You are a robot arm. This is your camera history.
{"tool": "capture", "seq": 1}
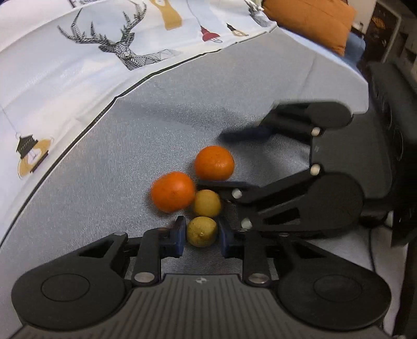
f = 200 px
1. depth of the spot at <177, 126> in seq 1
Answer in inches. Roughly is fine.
8 in
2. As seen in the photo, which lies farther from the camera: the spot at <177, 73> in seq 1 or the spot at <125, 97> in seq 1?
The spot at <177, 73> in seq 1
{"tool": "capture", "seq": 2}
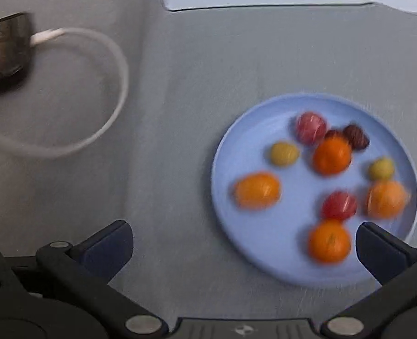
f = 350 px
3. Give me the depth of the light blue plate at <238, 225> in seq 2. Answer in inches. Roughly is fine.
12 in
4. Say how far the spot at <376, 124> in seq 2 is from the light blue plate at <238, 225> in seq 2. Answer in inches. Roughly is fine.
7 in
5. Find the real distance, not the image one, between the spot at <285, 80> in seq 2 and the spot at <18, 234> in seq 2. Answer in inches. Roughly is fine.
13 in
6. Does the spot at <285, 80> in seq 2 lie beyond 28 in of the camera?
No
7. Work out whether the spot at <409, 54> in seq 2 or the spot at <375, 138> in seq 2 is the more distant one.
The spot at <409, 54> in seq 2
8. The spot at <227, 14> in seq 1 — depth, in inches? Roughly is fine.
19 in
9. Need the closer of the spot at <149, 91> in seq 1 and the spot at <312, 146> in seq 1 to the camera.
The spot at <312, 146> in seq 1
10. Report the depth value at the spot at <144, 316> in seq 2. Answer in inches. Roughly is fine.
3 in
